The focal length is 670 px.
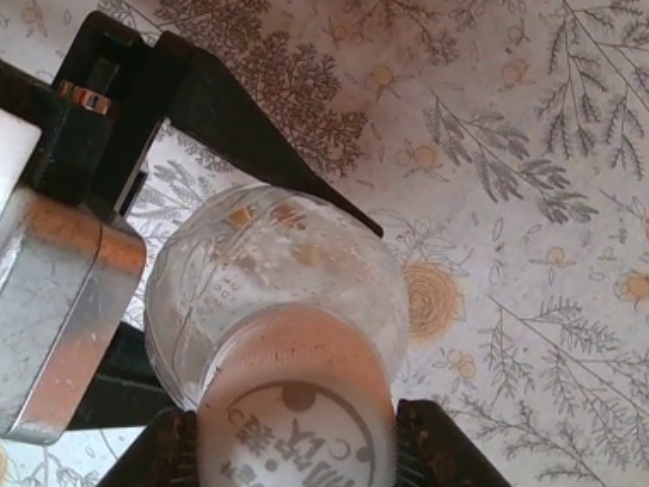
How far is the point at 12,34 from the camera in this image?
1.062 ft

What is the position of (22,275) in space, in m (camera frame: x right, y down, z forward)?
(-0.048, 0.005, 0.102)

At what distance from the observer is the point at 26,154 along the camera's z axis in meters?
0.104

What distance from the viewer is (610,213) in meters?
0.360

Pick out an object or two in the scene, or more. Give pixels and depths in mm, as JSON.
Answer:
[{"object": "cap", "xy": [300, 448], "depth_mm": 95}]

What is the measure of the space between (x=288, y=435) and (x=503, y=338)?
0.293m

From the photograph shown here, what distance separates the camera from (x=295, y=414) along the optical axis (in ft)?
0.312

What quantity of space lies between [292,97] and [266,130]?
0.539 ft

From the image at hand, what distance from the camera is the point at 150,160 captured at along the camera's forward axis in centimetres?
34.0

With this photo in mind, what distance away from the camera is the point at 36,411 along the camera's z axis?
11.0cm

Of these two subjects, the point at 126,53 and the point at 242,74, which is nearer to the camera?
the point at 126,53

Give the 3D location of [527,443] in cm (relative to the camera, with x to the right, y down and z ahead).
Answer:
(11.2, 11.1, 38.1)

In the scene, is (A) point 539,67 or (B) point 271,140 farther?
(A) point 539,67

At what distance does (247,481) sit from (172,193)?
0.265 metres

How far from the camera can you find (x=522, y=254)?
1.184 ft

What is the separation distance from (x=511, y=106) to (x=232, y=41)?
0.483 ft

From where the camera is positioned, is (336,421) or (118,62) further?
(118,62)

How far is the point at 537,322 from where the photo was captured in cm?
36.9
